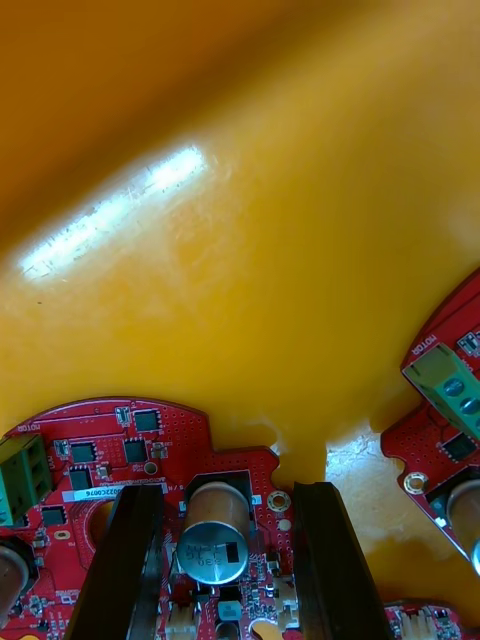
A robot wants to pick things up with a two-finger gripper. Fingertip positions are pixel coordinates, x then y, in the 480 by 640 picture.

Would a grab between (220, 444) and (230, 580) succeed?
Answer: Yes

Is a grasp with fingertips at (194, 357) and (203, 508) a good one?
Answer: No

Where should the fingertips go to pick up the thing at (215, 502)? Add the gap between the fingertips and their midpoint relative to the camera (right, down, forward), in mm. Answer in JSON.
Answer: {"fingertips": [[141, 506], [295, 523]], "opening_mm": 38, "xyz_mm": [-3, 50, 96]}

